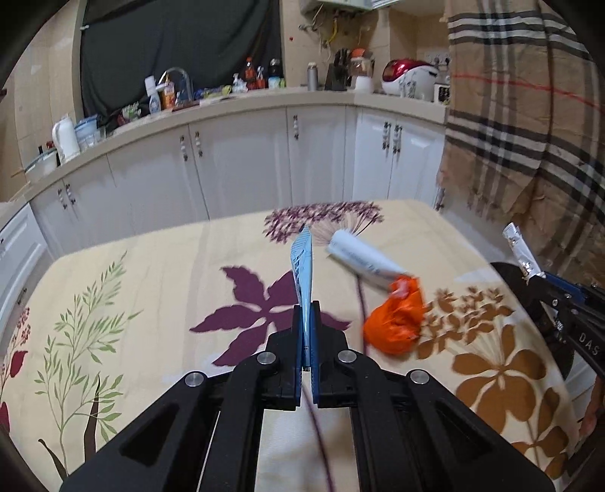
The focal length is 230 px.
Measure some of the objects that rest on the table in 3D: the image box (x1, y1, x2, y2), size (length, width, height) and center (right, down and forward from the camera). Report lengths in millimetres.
orange plastic bag: [363, 275, 425, 355], [55, 39, 39], [74, 58, 161] mm

